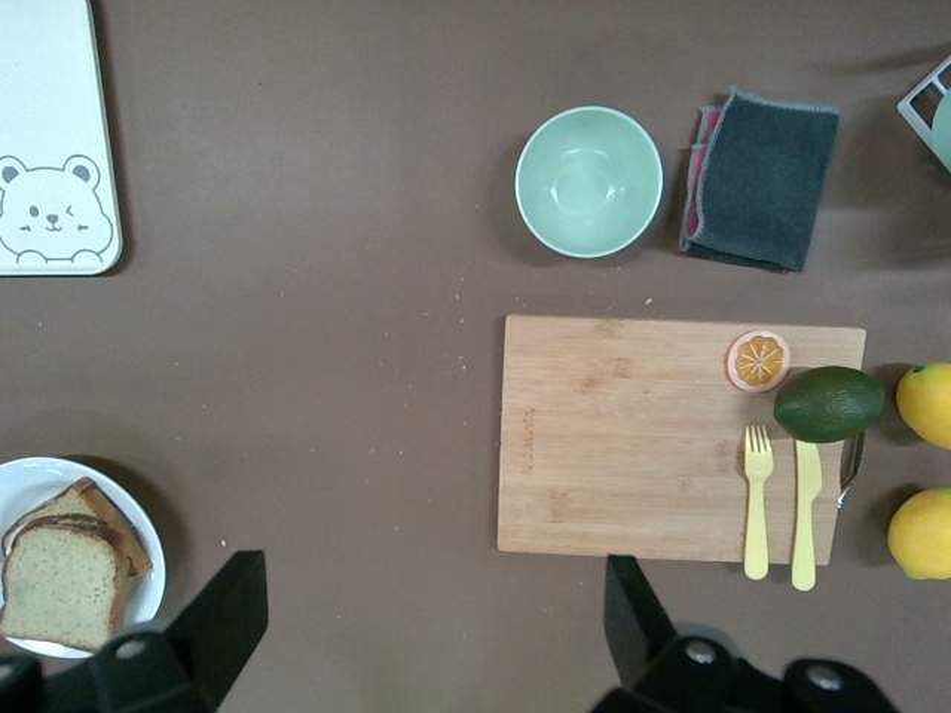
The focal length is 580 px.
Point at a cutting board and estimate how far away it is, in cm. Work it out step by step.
Pixel: (639, 431)
Endpoints: (675, 558), (685, 321)
Size in the image = √((685 - 675)² + (558 - 321)²) = 237 px
Actual size ≈ 23.8 cm
Distance = focal length × actual size / size in the image = 580 × 23.8 / 237 = 58.2 cm
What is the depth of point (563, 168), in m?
0.503
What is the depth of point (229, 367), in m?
0.574
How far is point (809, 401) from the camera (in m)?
0.482
